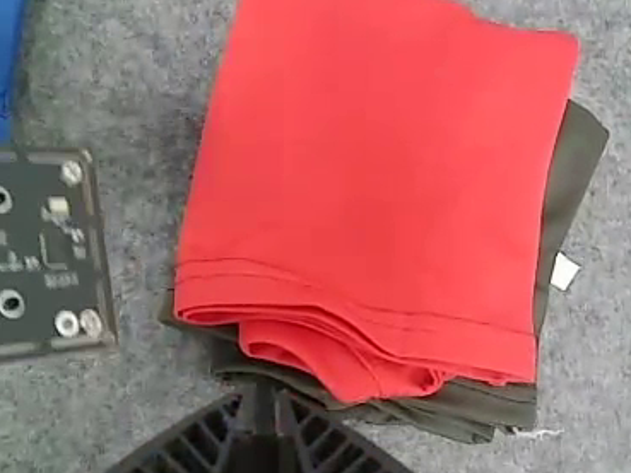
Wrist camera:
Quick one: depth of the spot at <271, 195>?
about 11.4 inches
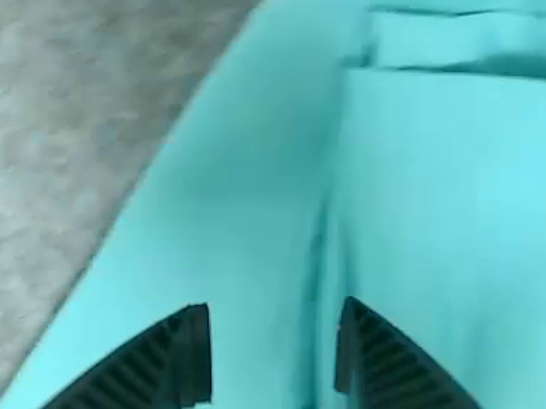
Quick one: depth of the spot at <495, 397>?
about 6.3 inches
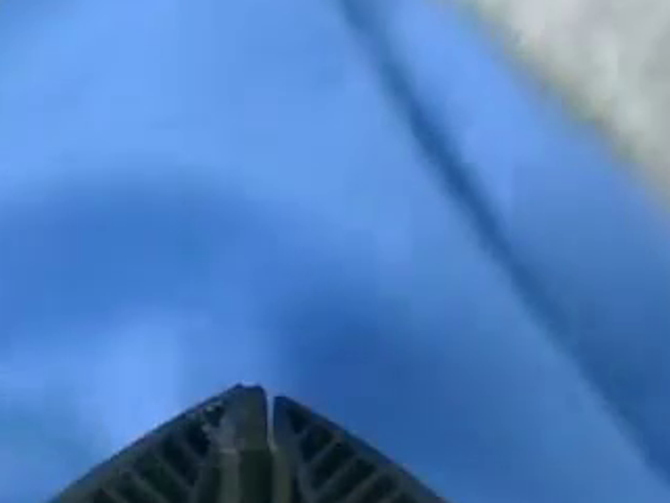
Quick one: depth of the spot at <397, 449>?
about 6.0 inches
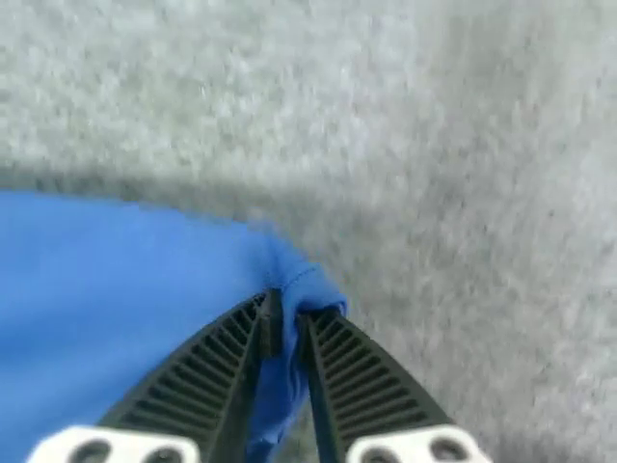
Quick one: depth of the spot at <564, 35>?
about 7.5 inches
